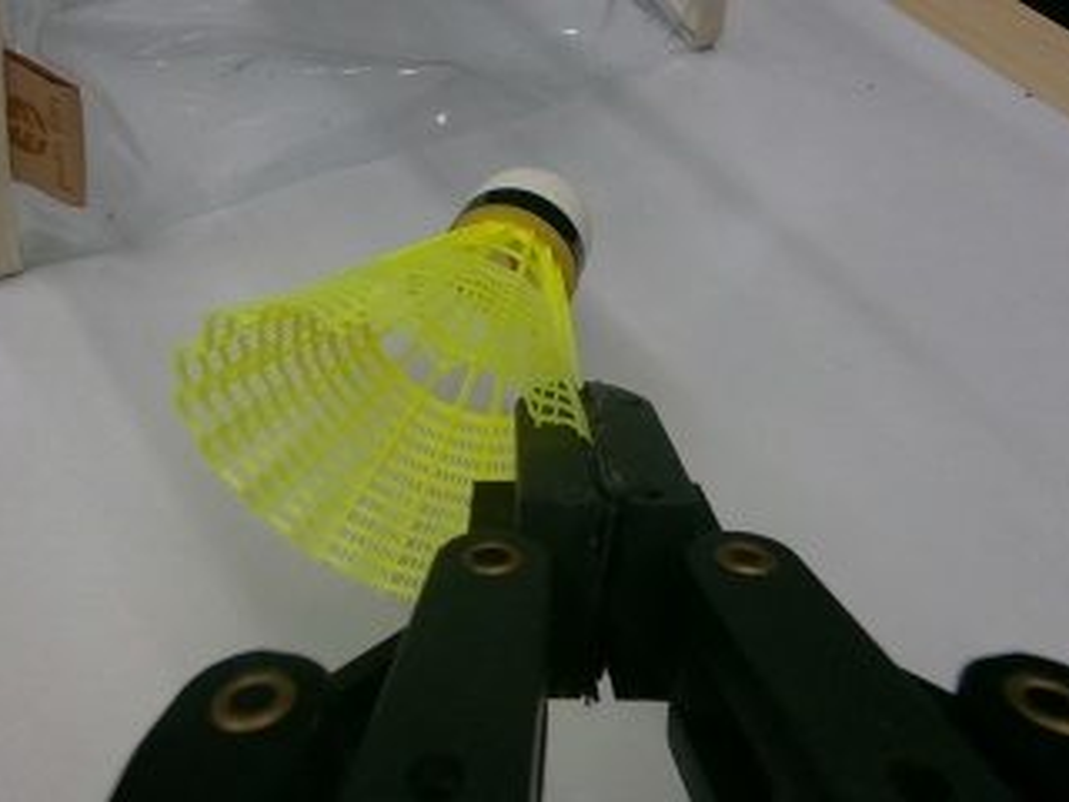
(1) Does the small tag near (41, 95) sit sideways between the yellow shuttlecock and the image's left edge?
Solution: yes
(2) Suppose the image is rotated so its left edge becomes the top edge. Would the yellow shuttlecock be above or below the small tag near (41, 95)?
Solution: below
(3) Turn the image upside down: which of the small tag near (41, 95) or the yellow shuttlecock would now appear higher?
Solution: the yellow shuttlecock
(4) Reading the picture as a north-up map, is the yellow shuttlecock further south than the small tag near (41, 95)?
Solution: yes
